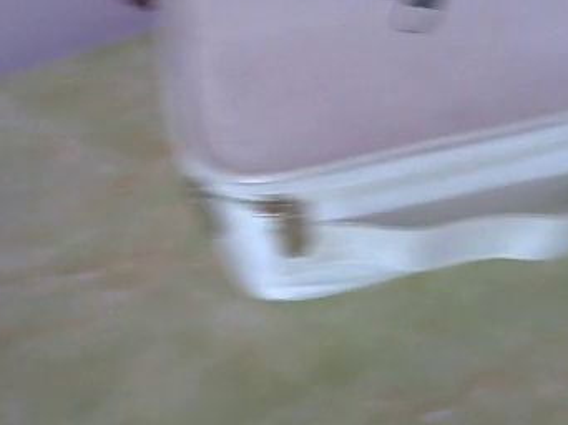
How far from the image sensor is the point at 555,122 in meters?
0.255

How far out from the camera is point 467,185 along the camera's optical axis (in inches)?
10.61

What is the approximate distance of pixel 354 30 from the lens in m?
0.312

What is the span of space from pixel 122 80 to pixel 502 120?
0.301 m

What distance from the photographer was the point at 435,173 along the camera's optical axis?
263mm

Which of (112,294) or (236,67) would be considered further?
(112,294)

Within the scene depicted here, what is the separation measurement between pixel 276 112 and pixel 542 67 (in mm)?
117

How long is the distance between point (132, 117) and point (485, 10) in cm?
24.4

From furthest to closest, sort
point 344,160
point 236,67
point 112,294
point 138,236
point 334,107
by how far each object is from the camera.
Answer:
point 138,236 > point 112,294 > point 236,67 > point 334,107 > point 344,160

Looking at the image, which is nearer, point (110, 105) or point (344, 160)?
point (344, 160)

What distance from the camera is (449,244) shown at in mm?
291

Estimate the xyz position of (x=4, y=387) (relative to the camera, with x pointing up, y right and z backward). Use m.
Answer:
(-0.086, -0.137, -0.327)

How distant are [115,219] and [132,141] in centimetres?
6.5

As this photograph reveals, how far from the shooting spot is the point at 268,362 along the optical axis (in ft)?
1.012

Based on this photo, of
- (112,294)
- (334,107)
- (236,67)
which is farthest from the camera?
(112,294)

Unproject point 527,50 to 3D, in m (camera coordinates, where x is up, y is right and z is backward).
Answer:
(0.073, 0.109, -0.283)

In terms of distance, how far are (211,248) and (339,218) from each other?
107 millimetres

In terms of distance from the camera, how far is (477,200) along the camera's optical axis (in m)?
0.278

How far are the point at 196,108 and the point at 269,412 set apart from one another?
0.140m

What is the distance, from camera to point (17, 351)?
34.0 centimetres

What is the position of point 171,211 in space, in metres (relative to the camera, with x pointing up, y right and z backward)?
(0.000, -0.064, -0.383)

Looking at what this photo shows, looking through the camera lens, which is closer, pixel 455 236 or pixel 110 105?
pixel 455 236

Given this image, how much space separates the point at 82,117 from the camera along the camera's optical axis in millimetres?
455
